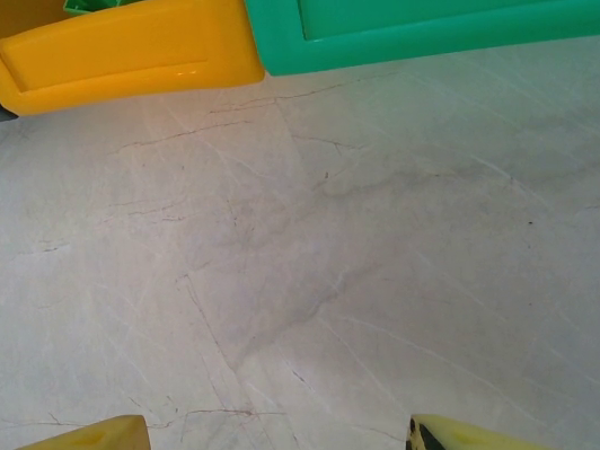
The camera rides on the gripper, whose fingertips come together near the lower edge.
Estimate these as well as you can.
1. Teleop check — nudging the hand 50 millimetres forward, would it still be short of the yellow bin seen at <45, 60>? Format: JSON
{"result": true}
